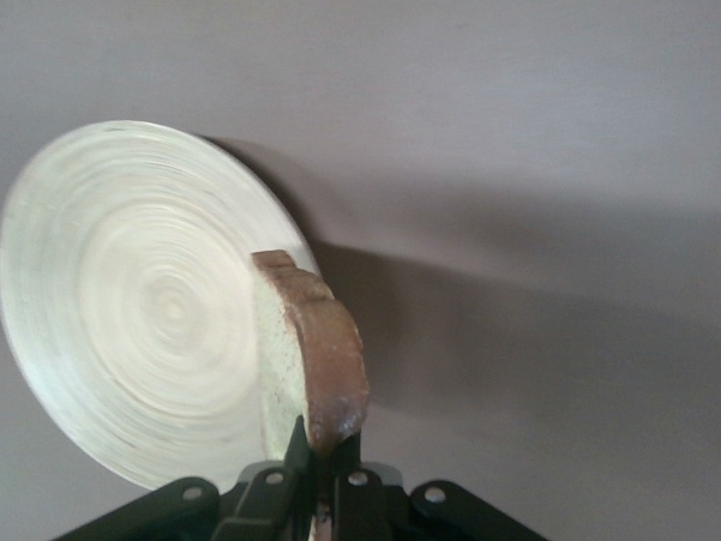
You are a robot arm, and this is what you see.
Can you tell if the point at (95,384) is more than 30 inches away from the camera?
nope

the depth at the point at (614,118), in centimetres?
26.4 centimetres

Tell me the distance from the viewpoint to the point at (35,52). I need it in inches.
14.7 inches

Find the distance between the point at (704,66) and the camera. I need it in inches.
9.7 inches

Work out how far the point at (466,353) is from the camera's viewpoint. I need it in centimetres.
32.1 centimetres

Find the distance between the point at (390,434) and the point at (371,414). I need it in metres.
0.021 metres

